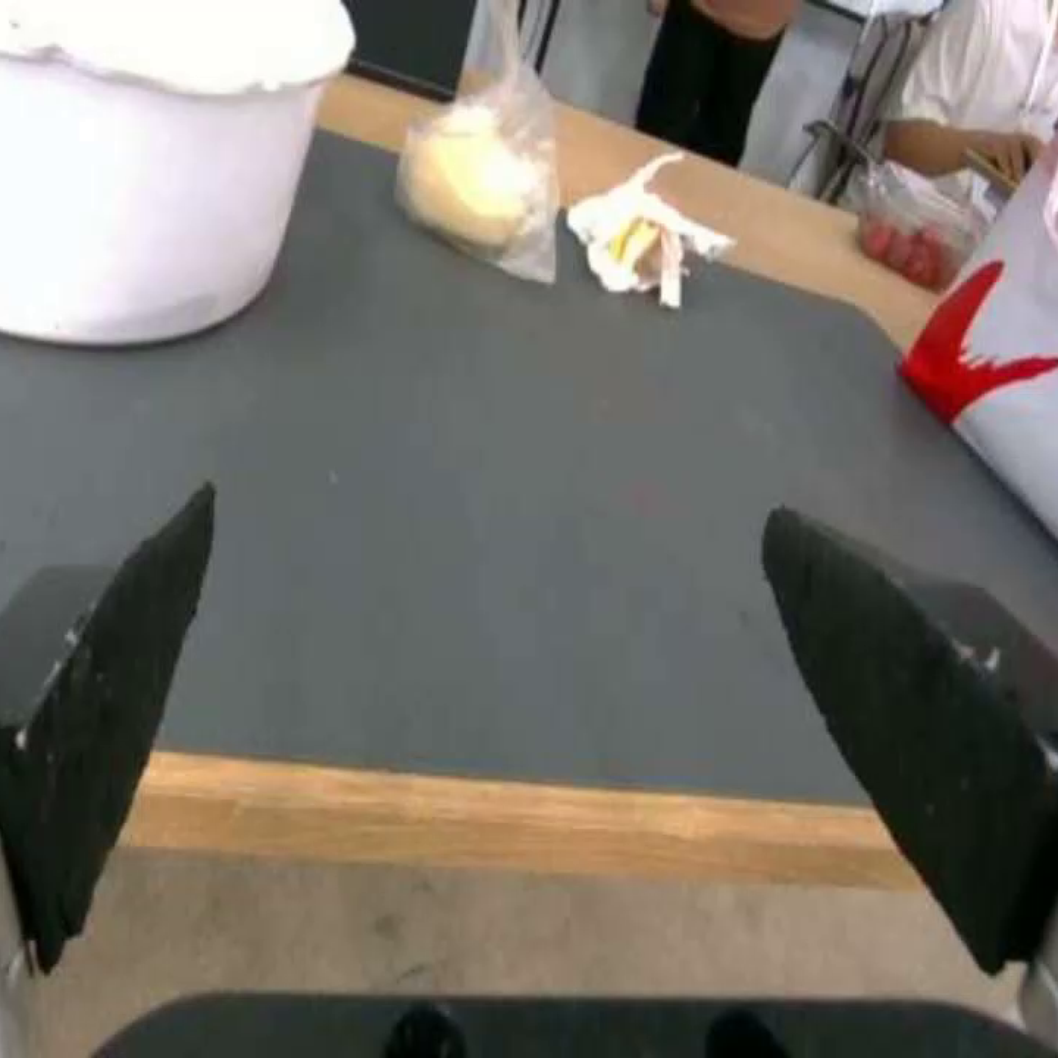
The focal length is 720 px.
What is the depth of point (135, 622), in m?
0.101
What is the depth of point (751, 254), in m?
0.643
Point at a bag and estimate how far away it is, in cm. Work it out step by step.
Location: (478, 166)
Edges: (406, 141), (554, 141)
Size in the image = 554 − 406 = 148 px
Physical size ≈ 8.9 cm
Distance from the camera = focal length × physical size / size in the image = 720 × 8.9 / 148 = 43.3 cm
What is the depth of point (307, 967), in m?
0.995
